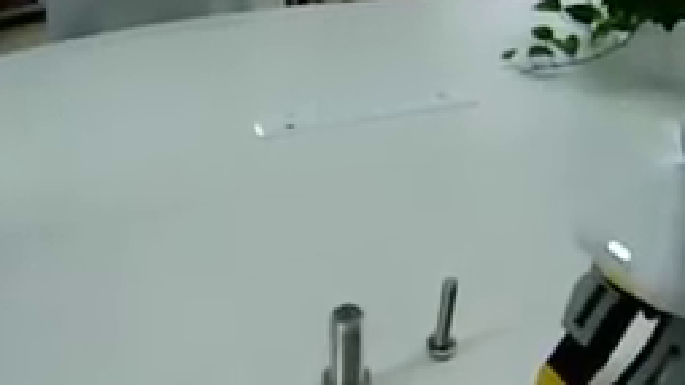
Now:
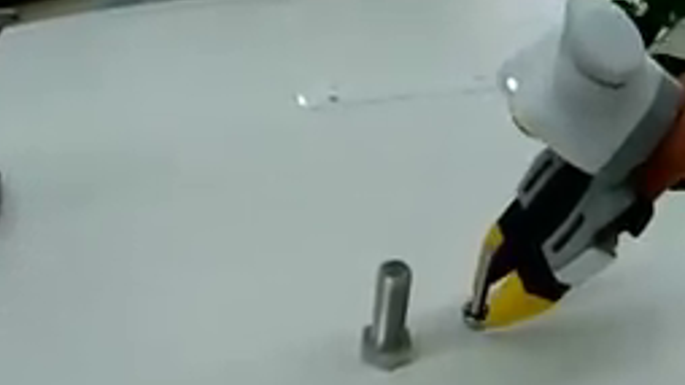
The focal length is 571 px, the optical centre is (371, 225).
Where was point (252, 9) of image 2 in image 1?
[209, 34]
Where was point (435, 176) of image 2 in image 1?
[395, 203]
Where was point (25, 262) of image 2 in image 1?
out of view
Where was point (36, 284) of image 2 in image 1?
out of view
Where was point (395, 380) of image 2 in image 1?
out of view
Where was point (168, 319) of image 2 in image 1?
[128, 369]
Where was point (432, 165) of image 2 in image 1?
[392, 191]
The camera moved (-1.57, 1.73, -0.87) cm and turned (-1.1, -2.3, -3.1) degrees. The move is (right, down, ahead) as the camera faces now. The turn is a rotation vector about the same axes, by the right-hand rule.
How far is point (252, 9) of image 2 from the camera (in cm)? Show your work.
Match in image 1: (209, 34)
Lens distortion: too large to triangulate
Depth ≈ 99.7 cm
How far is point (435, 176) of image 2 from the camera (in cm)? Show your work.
Match in image 1: (395, 203)
Lens distortion: small
Without the rotation = (395, 203) rotated by (1.1, 2.3, 3.1) degrees = (419, 194)
Parallax in y = 194 - 176 = 18 px
Pixels from centre = 194 - 225 = -31 px
Depth = (focal length × move down - pixels from centre × move ahead) / parallax = (571 × 1.73 - (-31) × (-0.87)) / 18 = (987.83 - 26.97) / 18 = 960.86 / 18 = 53.4 cm
